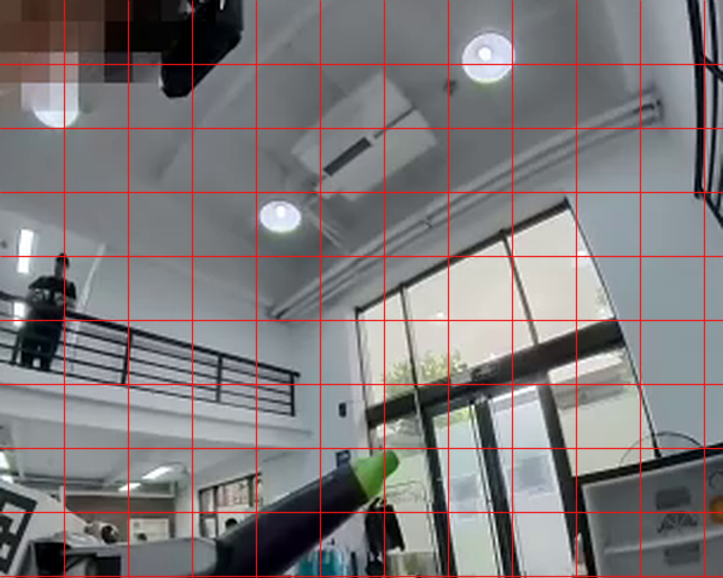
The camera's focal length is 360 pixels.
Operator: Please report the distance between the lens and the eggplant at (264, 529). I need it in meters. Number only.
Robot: 0.17
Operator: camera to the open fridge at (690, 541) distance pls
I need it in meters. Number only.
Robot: 0.41
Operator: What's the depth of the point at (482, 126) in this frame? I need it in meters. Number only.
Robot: 4.44
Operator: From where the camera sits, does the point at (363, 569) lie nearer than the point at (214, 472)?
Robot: yep
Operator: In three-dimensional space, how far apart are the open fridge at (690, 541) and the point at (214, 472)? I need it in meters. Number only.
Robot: 6.58
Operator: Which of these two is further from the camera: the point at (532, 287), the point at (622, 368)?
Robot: point at (532, 287)
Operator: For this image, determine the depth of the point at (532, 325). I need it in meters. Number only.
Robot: 3.77
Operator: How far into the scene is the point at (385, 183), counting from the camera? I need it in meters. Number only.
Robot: 4.93
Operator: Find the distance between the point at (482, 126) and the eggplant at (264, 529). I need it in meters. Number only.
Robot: 5.04
